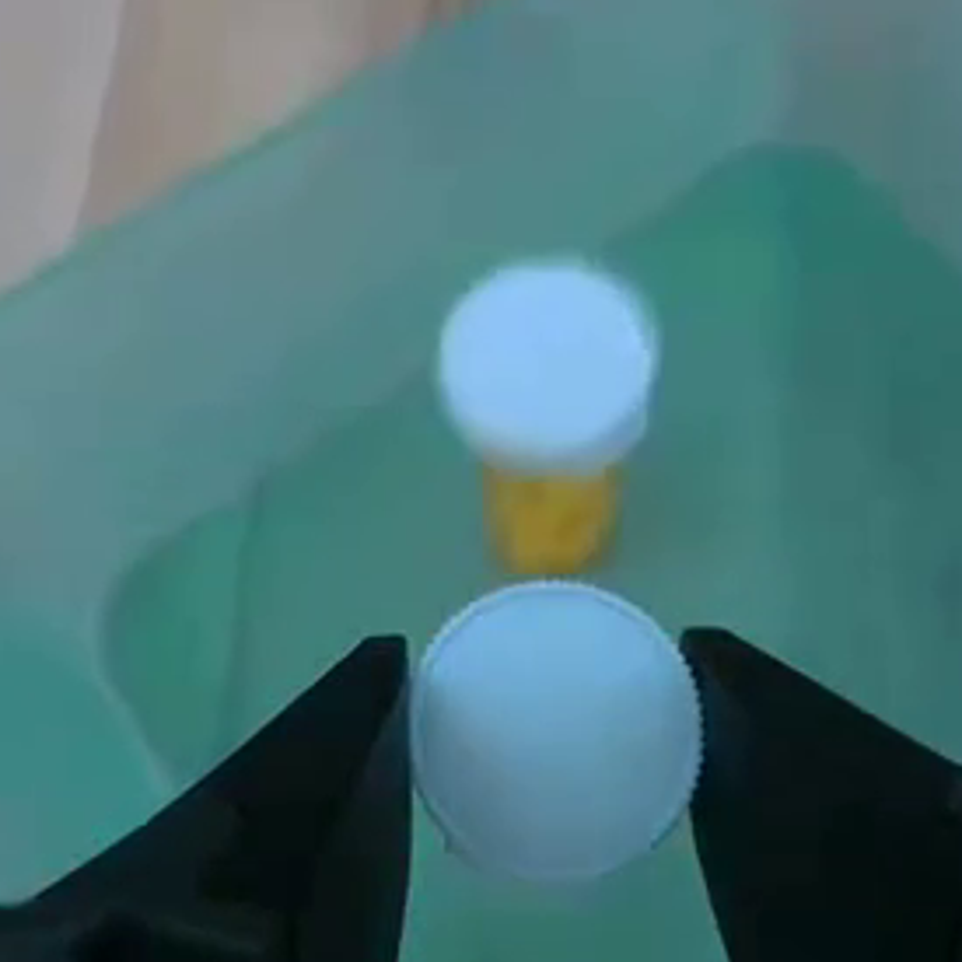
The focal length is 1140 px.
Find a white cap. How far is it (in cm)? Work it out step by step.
Location: (554, 697)
Endpoints: (556, 582), (556, 879)
Size in pixels = 879 − 582 = 297 px
Actual size ≈ 2.6 cm
Depth = focal length × actual size / size in pixels = 1140 × 2.6 / 297 = 10.0 cm
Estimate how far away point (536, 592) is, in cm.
10.5
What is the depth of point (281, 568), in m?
0.197
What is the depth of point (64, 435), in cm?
21.1
